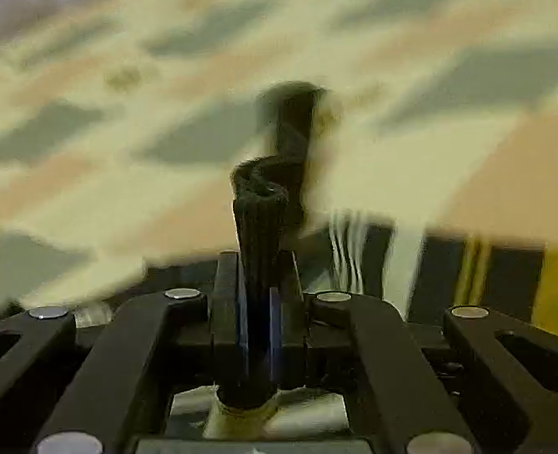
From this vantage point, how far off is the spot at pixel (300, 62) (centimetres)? 67.5 centimetres
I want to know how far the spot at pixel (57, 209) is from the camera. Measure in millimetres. 599 millimetres
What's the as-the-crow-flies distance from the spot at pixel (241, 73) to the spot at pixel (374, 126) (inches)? 10.1 inches
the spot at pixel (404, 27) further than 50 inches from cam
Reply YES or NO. NO
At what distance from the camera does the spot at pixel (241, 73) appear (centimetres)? 70.4 centimetres
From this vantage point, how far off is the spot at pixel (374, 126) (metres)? 0.501 metres
